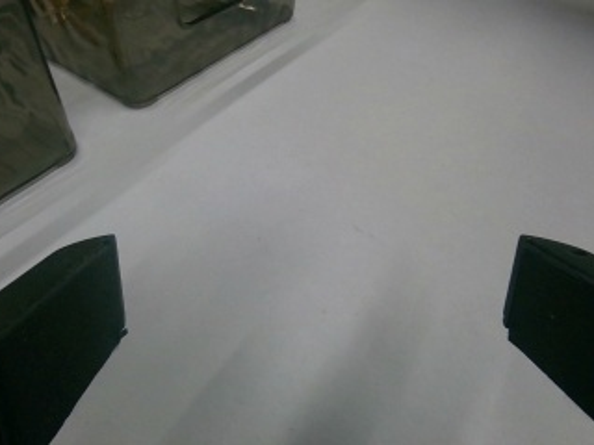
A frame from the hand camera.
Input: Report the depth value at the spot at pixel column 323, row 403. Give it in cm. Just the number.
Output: 12.9
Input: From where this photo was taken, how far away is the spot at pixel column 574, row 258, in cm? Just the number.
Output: 7.9
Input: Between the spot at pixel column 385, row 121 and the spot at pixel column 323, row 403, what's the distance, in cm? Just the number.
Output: 15.8
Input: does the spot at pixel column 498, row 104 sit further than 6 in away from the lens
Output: yes
